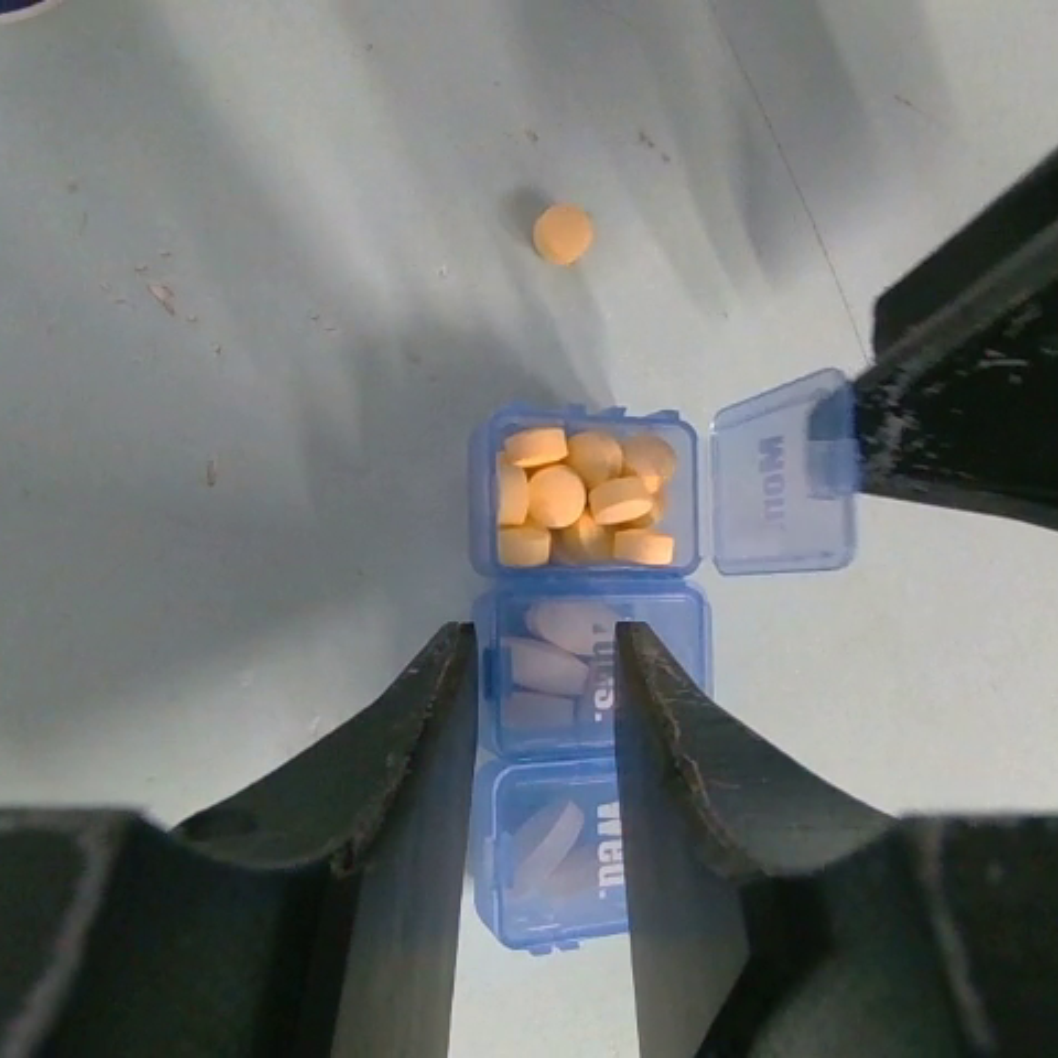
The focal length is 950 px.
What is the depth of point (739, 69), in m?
0.199
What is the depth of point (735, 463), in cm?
16.3
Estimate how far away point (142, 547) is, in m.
0.147
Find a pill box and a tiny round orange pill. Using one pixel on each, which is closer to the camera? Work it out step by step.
Pill box: at (545, 805), depth ≈ 15.0 cm
Tiny round orange pill: at (565, 225), depth ≈ 17.5 cm
Depths: 15.0 < 17.5
Closer: pill box
